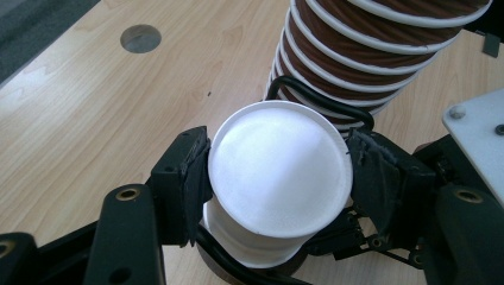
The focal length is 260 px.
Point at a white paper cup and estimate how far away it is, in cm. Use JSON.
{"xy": [281, 164], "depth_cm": 9.9}
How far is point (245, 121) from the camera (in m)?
0.11
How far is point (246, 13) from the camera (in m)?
0.36
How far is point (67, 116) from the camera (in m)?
0.27
